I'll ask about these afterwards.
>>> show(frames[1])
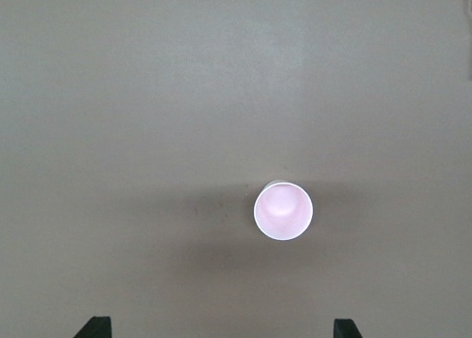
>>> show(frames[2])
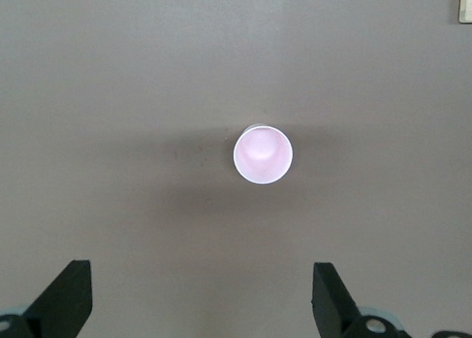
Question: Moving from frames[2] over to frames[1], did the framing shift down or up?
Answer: Up

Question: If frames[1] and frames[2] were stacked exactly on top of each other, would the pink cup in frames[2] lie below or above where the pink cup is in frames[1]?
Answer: Above

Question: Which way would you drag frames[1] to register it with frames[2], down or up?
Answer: Up

